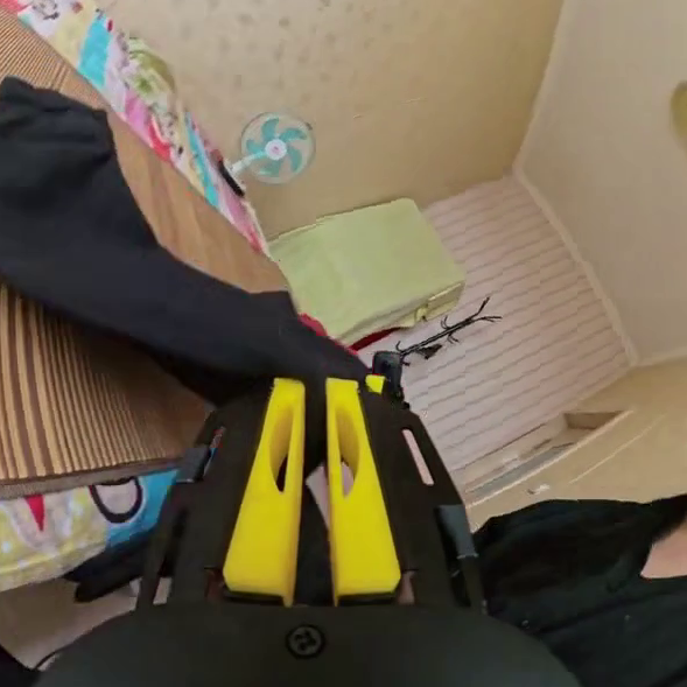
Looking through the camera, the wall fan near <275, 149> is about 64.8 inches away.
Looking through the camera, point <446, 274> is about 107.3 inches away.
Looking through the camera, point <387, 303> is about 105.6 inches away.
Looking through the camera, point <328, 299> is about 105.0 inches away.
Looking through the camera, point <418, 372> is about 114.5 inches away.
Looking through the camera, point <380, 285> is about 106.9 inches away.
